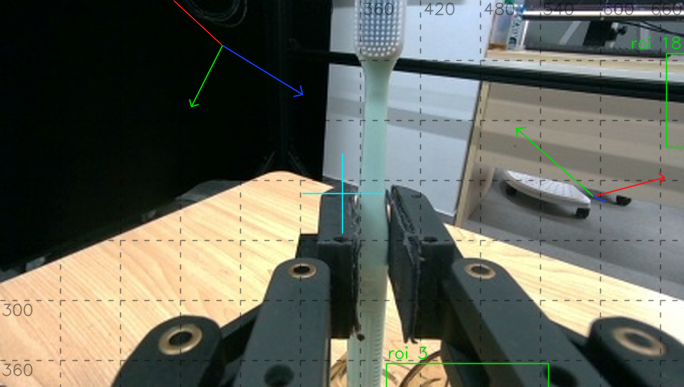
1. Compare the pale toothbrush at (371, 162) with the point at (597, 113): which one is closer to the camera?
pale toothbrush at (371, 162)
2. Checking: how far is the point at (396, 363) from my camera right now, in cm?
23.4
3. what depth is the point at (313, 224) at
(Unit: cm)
38.7
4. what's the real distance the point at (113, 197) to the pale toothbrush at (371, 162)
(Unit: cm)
143.3
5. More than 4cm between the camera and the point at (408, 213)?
Yep
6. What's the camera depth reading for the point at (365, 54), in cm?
9.7
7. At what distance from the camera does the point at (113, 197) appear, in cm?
126.5
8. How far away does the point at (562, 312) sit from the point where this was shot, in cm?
28.0
